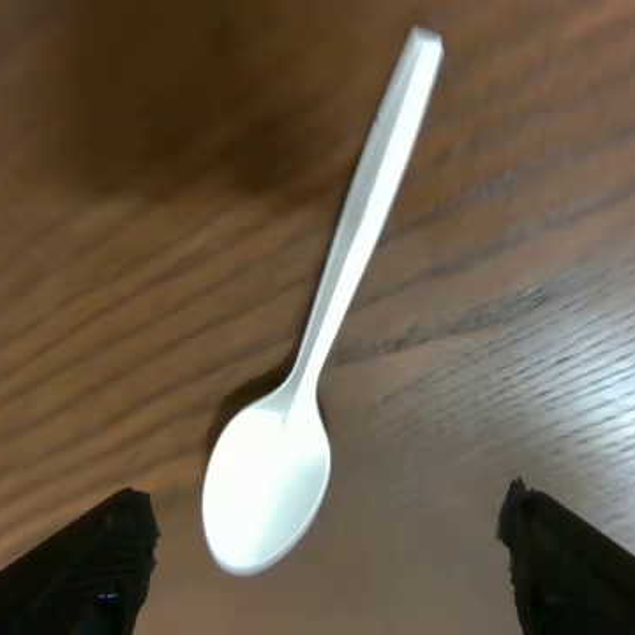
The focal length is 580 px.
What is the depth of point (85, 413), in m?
0.194
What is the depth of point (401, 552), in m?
0.196
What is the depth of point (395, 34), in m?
0.145
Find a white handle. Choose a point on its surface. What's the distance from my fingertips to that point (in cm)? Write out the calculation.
Where the fingertips would meet: pixel (315, 521), depth ≈ 9.5 cm
White handle: pixel (387, 150), depth ≈ 15.3 cm
Forward = object depth - fingertip depth = 15.3 - 9.5 = 5.8 cm
Right of the fingertips ≈ 1.8 cm
Down from the fingertips ≈ -7.9 cm
Total distance = √(forward² + right² + down²) = √(5.8² + 1.8² + (-7.9)²) = 10.0 cm
